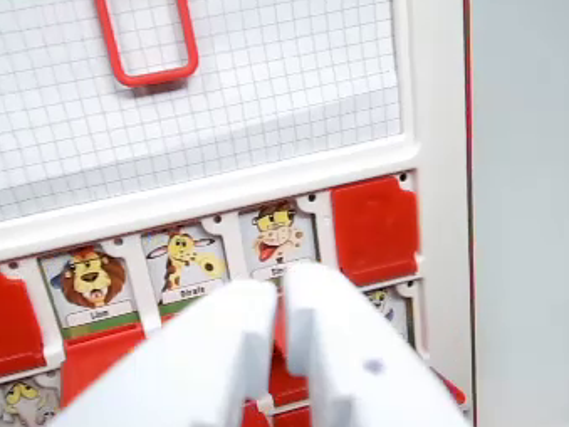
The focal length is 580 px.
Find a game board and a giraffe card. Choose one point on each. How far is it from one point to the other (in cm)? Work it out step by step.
Game board: at (442, 44), depth ≈ 17.2 cm
Giraffe card: at (187, 261), depth ≈ 18.8 cm
Difference in the image plane ≈ 10.0 cm
Depth difference = 18.8 - 17.2 = 1.6 cm
Total distance = sqrt(difference in the image plane^2 + depth difference^2) = sqrt(10.0^2 + 1.6^2) = 10.1 cm
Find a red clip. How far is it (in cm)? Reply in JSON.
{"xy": [141, 10], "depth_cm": 15.5}
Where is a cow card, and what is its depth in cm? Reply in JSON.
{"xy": [277, 237], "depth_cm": 19.2}
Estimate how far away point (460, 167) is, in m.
0.186
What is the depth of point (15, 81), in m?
0.156
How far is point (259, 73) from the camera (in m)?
0.168
